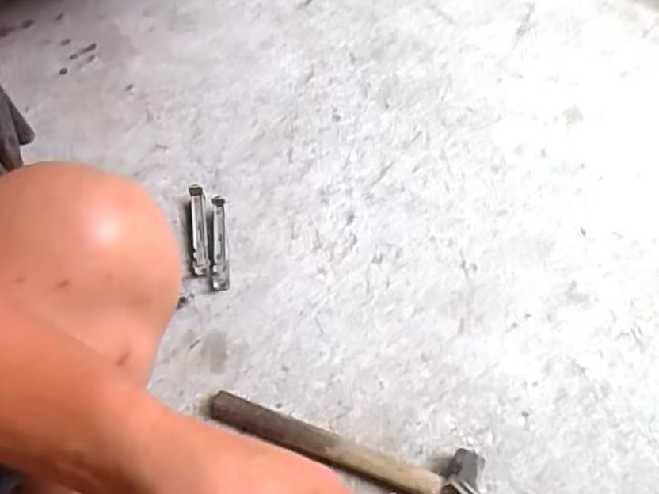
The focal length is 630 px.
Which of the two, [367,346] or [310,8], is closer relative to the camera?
[367,346]

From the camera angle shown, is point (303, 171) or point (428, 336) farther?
point (303, 171)

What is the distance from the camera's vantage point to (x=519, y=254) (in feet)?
3.19

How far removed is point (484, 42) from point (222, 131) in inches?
21.37

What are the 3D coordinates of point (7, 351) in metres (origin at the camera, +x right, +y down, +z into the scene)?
(-0.154, 0.050, 0.295)

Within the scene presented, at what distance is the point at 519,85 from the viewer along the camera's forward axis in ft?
3.80

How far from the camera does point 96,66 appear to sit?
3.579 feet

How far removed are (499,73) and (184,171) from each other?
60.9 centimetres

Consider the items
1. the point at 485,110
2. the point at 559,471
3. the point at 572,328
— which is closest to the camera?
the point at 559,471

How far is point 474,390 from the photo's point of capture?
84.4cm

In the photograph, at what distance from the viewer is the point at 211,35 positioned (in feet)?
3.77

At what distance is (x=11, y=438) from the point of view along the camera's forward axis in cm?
29.4

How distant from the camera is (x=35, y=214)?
362mm

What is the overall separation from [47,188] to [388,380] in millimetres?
578

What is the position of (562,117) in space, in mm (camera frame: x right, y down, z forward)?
(413, -229, 1120)

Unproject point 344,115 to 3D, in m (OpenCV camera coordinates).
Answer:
(0.025, -0.227, 1.078)

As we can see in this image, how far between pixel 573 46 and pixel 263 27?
0.60 meters

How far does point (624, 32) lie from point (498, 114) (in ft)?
1.23

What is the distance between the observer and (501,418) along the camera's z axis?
32.74 inches

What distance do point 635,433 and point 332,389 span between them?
40.6 centimetres

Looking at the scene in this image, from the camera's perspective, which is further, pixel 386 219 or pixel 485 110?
pixel 485 110

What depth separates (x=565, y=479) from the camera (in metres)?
0.81

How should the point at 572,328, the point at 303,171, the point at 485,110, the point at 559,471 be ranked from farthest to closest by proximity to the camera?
1. the point at 485,110
2. the point at 303,171
3. the point at 572,328
4. the point at 559,471
